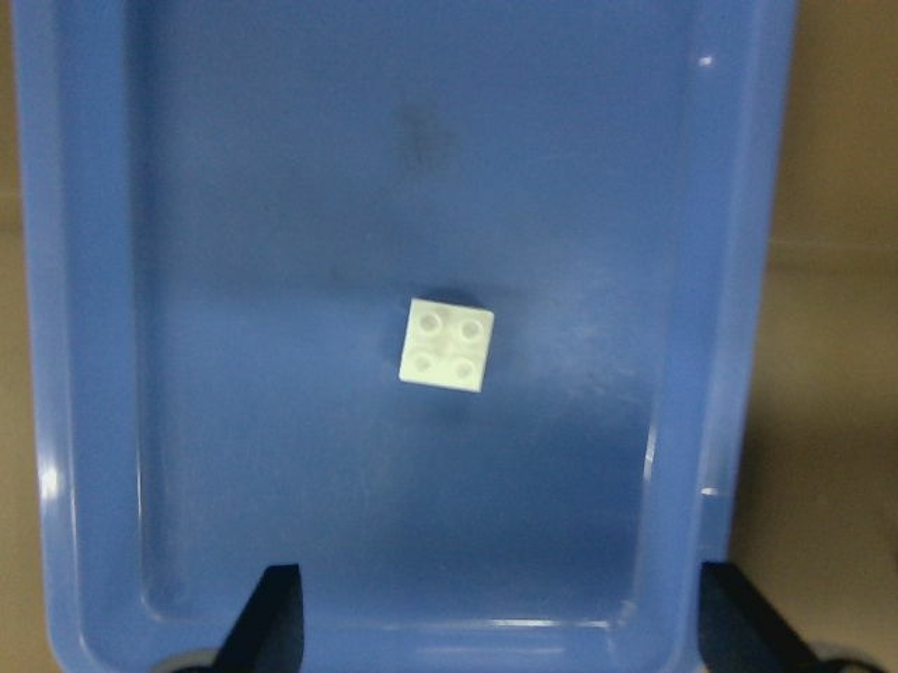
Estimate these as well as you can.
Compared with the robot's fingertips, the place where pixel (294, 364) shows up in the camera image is higher.
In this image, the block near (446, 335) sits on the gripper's left.
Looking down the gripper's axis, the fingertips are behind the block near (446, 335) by 8.6 centimeters.
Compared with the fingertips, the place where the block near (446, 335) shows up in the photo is higher.
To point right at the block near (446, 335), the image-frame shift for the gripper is up.
